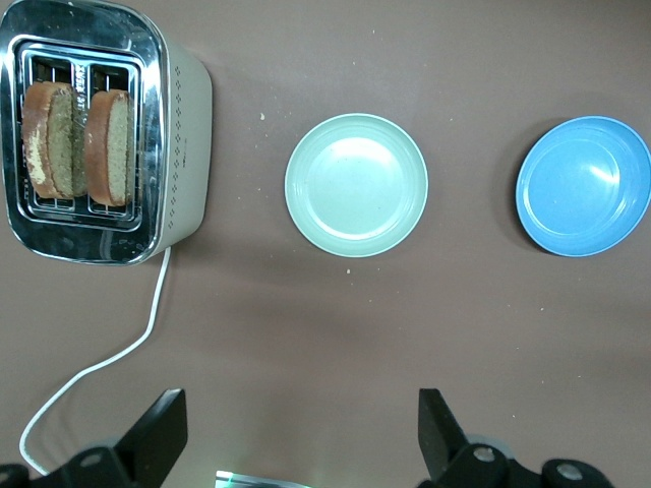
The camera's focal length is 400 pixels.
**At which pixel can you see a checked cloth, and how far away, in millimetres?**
no checked cloth in this image

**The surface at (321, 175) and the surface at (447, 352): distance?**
~343 mm

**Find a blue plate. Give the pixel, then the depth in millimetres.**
(583, 186), 569 mm

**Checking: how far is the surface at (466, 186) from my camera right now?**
~574 mm

